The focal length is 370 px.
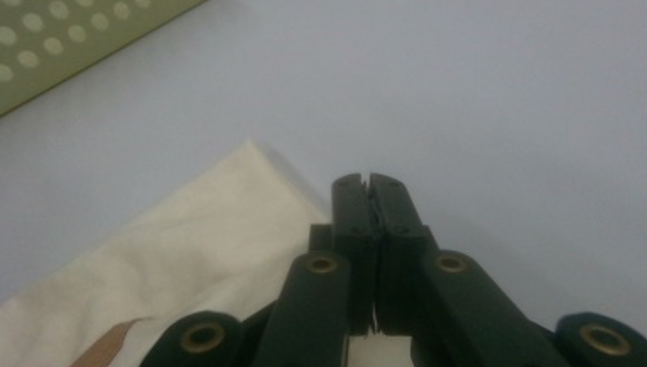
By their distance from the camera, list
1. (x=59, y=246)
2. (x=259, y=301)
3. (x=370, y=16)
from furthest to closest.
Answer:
(x=370, y=16), (x=59, y=246), (x=259, y=301)

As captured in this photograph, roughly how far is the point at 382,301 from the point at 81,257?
0.465 ft

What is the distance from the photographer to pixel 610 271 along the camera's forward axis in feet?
0.44

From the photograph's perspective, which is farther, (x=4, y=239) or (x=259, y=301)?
(x=4, y=239)

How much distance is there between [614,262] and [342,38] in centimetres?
18.1

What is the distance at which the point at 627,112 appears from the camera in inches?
6.76

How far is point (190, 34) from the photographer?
0.812 ft

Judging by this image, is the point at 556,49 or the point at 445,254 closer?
the point at 445,254

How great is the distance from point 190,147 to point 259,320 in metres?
0.14

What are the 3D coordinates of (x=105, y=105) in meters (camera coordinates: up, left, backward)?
(0.046, 0.128, -0.217)

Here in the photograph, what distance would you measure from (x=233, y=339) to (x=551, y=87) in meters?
0.20

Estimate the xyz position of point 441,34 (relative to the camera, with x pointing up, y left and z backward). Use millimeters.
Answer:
(90, -72, -219)

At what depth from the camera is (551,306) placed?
130mm

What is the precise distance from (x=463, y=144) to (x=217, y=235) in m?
0.12

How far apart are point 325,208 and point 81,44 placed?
190 mm

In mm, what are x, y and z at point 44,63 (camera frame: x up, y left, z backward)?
(71, 166, -219)

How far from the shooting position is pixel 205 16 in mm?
258

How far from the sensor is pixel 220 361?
0.05m

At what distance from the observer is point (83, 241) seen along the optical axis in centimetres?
16.8

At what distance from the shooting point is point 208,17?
0.841 ft

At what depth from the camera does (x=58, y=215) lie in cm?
17.8

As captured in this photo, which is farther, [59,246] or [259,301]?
[59,246]

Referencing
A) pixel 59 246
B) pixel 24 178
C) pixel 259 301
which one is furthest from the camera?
pixel 24 178
